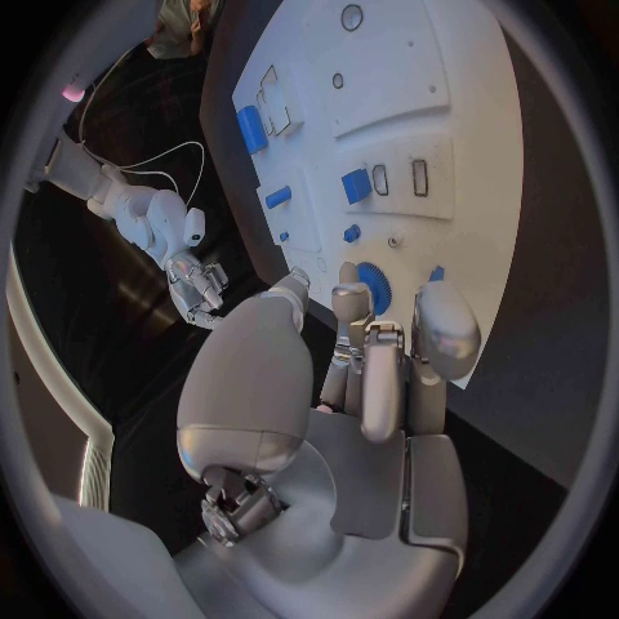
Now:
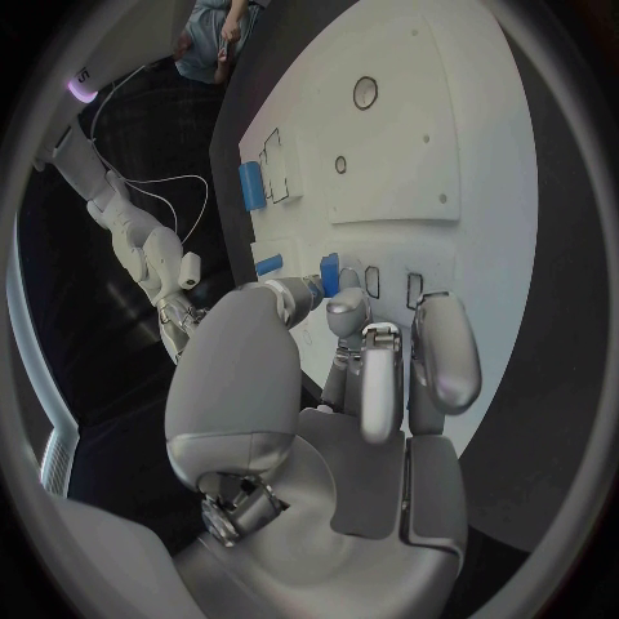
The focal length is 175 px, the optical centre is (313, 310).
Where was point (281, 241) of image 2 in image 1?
[287, 173]
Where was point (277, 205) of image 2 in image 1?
[280, 138]
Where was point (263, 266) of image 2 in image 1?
[271, 199]
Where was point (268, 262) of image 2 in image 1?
[276, 195]
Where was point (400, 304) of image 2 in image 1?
[408, 194]
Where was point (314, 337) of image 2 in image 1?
[328, 259]
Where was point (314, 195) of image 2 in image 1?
[314, 117]
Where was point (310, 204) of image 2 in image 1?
[312, 126]
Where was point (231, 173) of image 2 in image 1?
[227, 128]
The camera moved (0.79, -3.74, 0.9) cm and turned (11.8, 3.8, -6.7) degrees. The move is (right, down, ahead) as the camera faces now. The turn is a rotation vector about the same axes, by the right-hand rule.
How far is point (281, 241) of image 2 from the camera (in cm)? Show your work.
In image 1: (287, 173)
Lens distortion: too large to triangulate
Estimated depth ~ 23.0 cm
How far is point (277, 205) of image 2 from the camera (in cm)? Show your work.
In image 1: (280, 138)
Lens distortion: too large to triangulate
Estimated depth ~ 22.7 cm
